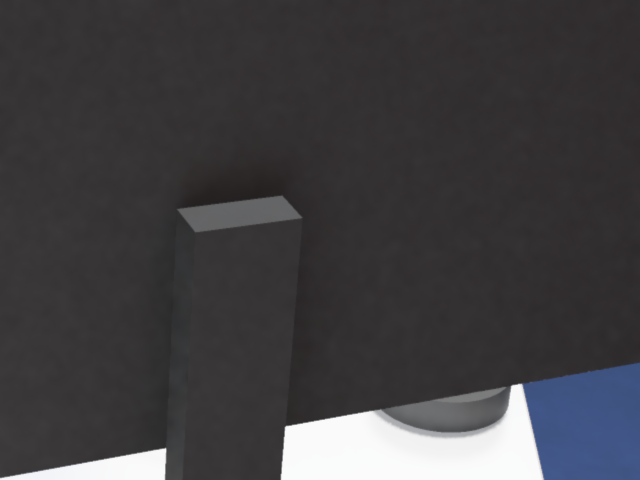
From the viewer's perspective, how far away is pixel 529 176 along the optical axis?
0.978 m

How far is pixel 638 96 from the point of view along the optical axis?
984 mm

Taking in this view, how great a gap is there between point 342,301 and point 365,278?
17 millimetres

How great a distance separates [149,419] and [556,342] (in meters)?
0.240

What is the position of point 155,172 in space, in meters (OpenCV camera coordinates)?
(-0.078, -0.032, 0.883)

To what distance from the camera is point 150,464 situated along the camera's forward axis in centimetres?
119.3

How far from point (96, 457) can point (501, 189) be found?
0.822 feet

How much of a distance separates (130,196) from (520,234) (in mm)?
226

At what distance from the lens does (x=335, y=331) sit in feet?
3.189

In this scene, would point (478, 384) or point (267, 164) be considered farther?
point (478, 384)

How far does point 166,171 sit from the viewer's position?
2.905 ft

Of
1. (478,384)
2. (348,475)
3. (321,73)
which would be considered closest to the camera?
(321,73)

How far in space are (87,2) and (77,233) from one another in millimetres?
115

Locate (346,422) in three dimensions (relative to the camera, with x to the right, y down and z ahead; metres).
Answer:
(0.018, 0.123, 1.254)

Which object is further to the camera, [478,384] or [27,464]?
[478,384]

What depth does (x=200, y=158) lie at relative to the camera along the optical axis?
89.0cm

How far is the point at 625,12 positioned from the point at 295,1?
187 mm

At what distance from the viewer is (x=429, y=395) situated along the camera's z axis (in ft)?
3.346

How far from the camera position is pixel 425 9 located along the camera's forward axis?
2.966ft

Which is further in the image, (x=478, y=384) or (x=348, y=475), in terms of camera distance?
(x=348, y=475)

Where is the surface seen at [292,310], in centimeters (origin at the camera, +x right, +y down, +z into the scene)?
(-1.4, 3.5, 92.0)

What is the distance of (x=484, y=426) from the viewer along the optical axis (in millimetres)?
1261

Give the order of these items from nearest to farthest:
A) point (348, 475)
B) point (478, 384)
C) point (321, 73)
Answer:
point (321, 73)
point (478, 384)
point (348, 475)
